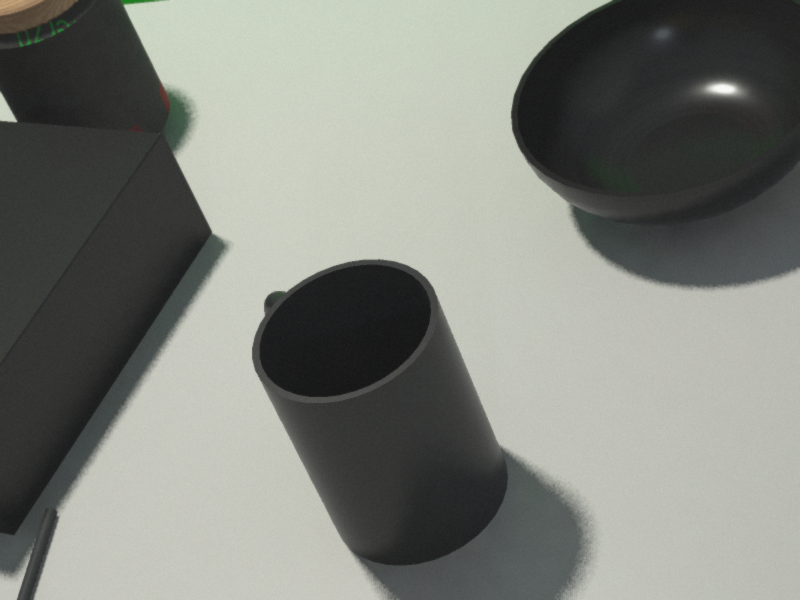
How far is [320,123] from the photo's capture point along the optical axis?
3.649 feet

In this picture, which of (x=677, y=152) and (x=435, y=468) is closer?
(x=435, y=468)

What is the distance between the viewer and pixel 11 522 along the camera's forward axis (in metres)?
0.965

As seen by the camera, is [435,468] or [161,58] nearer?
[435,468]

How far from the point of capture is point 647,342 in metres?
0.934

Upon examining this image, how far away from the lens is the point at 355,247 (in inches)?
40.77

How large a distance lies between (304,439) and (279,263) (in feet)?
0.693

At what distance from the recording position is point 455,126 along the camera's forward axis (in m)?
1.077

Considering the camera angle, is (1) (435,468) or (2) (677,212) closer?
(1) (435,468)

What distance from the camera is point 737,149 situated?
0.996 m

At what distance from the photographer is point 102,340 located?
1.008 m

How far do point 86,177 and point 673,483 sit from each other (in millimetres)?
325

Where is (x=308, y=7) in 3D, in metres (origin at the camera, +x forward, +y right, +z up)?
(1.189, -0.050, 0.159)

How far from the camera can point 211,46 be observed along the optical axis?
3.906ft

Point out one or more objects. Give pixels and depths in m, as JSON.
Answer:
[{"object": "mug", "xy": [393, 435], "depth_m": 0.835}]

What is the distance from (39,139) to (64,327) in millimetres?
120

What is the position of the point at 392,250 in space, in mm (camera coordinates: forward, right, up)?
(1026, -4, 23)

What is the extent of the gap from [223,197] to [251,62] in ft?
0.351
